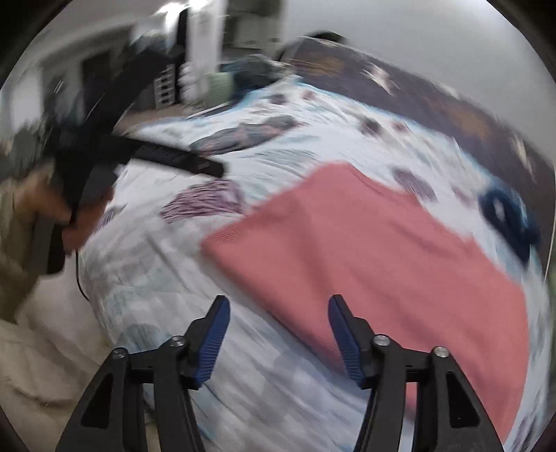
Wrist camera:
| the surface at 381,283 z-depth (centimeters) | 16.7 |
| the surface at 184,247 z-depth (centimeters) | 18.2 |
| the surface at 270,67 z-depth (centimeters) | 93.7 |
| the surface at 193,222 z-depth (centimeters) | 20.5 |
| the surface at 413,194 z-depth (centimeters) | 28.3 |
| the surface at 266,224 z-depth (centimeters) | 20.0 |
